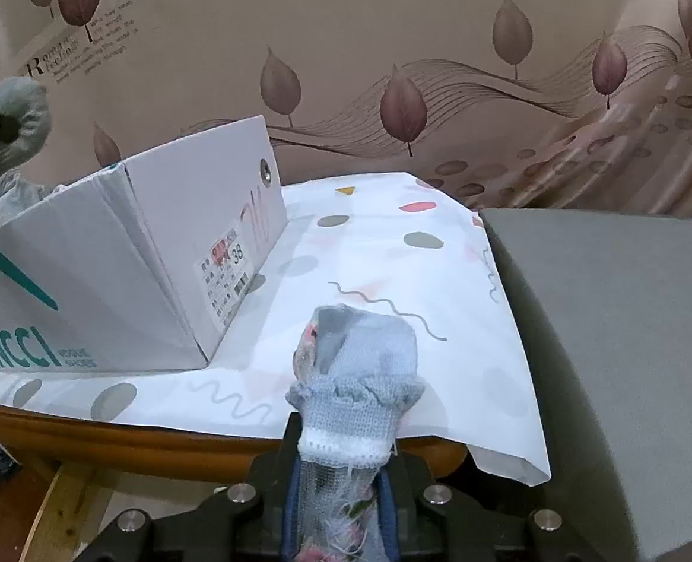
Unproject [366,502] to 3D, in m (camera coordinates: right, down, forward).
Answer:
(0.006, 0.057, 0.082)

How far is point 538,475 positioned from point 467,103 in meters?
0.407

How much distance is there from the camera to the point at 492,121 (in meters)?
0.403

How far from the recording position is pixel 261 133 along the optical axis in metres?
0.307

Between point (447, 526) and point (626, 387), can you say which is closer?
point (447, 526)

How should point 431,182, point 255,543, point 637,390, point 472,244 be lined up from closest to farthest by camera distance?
point 255,543, point 637,390, point 472,244, point 431,182

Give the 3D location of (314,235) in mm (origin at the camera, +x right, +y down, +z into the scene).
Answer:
(-27, -41, 321)

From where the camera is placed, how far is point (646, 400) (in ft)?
0.468

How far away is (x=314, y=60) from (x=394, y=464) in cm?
44.0

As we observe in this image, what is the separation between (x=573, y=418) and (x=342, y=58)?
16.76 inches

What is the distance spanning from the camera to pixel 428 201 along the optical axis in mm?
353

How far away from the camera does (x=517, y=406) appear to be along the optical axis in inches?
6.16

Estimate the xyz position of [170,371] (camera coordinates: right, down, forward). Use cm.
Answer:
(-9.7, 4.8, 18.0)

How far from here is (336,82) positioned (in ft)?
1.319

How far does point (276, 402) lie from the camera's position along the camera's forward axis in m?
0.149

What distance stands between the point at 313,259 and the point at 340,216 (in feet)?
0.297

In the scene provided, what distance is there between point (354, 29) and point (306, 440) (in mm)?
434

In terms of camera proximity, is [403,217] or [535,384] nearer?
[535,384]

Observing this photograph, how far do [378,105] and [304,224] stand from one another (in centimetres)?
19.4

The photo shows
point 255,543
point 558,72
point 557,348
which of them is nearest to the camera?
point 255,543

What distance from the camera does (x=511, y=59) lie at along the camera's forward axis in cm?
34.4

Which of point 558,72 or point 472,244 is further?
point 558,72

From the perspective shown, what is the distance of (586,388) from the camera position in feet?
0.537
